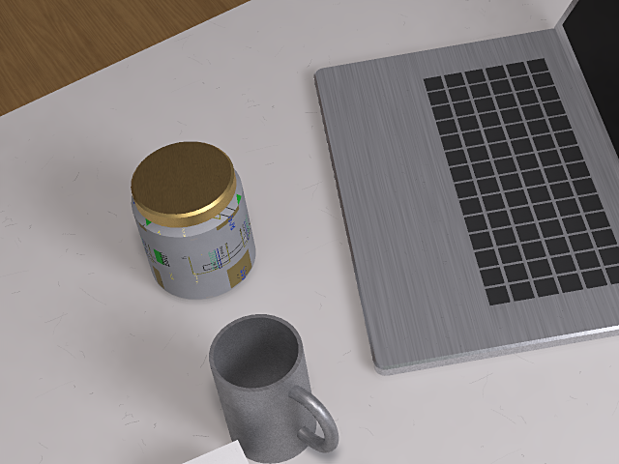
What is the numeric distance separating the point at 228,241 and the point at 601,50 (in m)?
0.374

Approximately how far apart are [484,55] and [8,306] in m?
0.479

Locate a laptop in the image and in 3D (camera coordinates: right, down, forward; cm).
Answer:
(482, 191), at (14.3, -3.3, 105.6)

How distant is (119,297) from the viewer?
3.413 ft

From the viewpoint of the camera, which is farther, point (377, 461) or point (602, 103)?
point (602, 103)

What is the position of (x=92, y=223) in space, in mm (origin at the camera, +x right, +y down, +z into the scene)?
(-187, -7, 1097)

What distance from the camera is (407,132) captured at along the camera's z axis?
1.112 metres

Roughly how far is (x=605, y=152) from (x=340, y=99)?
0.240 metres

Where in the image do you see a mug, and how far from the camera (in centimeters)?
(273, 408), 87.1 centimeters

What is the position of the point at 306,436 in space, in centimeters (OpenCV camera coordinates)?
(-0.2, 14.5, 90.4)

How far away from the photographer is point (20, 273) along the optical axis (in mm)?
1069

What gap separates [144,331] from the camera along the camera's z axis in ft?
3.330

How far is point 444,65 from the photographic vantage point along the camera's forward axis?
1.163m

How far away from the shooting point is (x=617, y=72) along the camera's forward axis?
1.075 meters

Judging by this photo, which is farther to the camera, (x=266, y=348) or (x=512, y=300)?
(x=512, y=300)

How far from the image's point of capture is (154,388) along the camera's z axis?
0.978 meters

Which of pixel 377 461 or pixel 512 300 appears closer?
pixel 377 461

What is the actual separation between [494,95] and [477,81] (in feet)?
0.075

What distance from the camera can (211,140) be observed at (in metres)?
1.148
